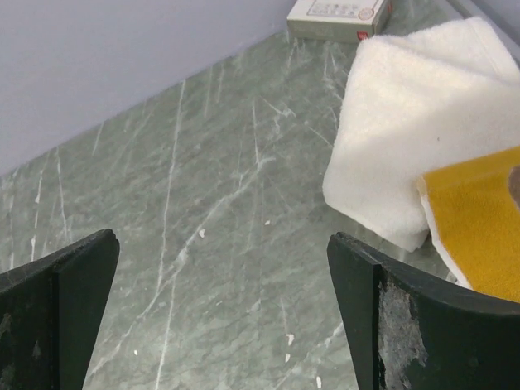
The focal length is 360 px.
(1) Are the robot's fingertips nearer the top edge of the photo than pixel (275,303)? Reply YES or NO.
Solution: YES.
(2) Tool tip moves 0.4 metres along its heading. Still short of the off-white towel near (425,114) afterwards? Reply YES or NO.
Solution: NO.
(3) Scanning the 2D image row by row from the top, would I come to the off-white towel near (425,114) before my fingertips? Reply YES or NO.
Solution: YES.
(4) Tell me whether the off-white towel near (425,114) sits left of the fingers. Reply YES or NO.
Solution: NO.
